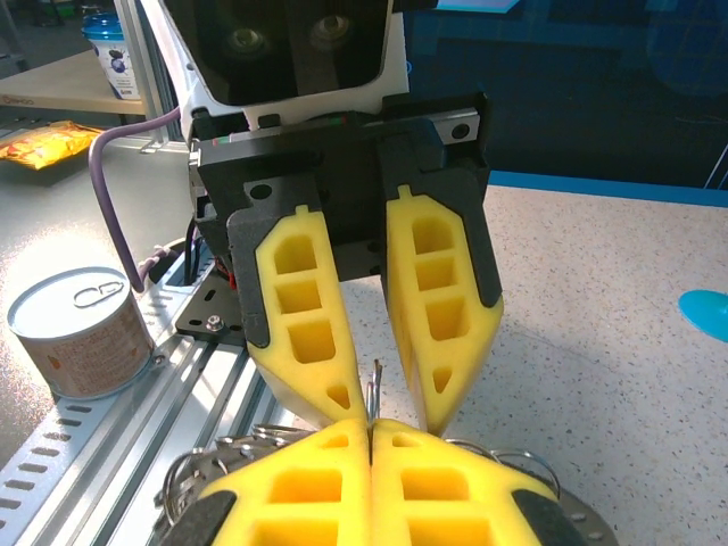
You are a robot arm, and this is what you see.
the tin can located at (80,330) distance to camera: 28 cm.
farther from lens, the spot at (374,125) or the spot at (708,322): The spot at (708,322).
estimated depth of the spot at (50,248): 46 cm.
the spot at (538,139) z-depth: 64 cm.
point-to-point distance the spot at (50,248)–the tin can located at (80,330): 24 cm.
